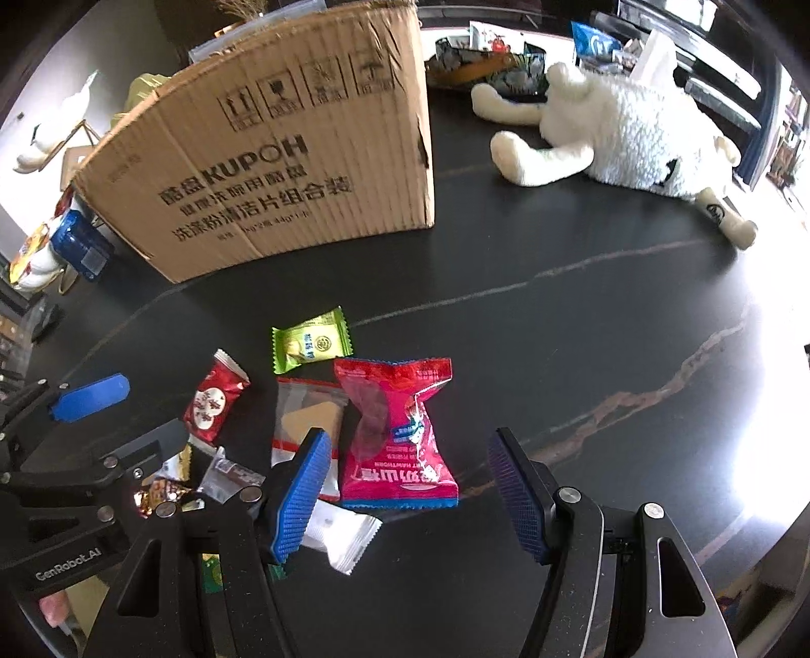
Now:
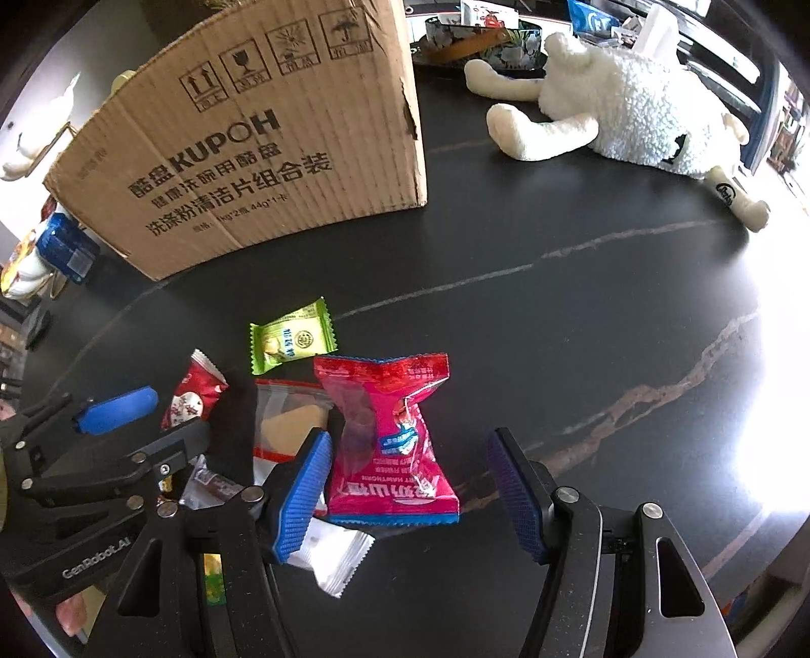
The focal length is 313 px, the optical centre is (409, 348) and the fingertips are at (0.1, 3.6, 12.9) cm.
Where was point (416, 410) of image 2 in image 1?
[422, 407]
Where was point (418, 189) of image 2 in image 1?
[427, 211]
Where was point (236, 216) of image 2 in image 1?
[259, 228]
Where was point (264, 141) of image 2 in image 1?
[292, 163]
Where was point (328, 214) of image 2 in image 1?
[345, 231]
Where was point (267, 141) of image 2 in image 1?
[294, 163]
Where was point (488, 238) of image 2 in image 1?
[489, 257]
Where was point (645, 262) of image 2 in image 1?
[632, 281]
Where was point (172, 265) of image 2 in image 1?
[193, 270]
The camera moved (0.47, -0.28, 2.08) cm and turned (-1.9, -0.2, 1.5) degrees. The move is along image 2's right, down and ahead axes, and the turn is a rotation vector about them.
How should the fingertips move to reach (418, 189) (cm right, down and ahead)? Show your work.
In image 1: (427, 211)
Lens distortion: small
Corrected for the turn = (427, 211) rotated by (1.9, 0.2, -1.5) degrees = (425, 198)
Parallax in y = 198 − 189 = 9 px, too small to triangulate
Estimated depth ≈ 16.4 cm
Right of the camera ≈ 0.5 cm
Down from the camera ≈ -9.2 cm
Offset = (right, down, depth) − fingertips = (0.5, -9.2, 16.4) − (0.1, 3.6, 12.9) = (0.4, -12.8, 3.5) cm
Between the fingers? no
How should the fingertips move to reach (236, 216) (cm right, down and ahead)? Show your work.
In image 1: (259, 228)
Lens distortion: too large to triangulate
Estimated depth ≈ 15.8 cm
Right of the camera ≈ -10.7 cm
Down from the camera ≈ -8.1 cm
Offset = (right, down, depth) − fingertips = (-10.7, -8.1, 15.8) − (0.1, 3.6, 12.9) = (-10.8, -11.7, 2.9) cm
Between the fingers? no
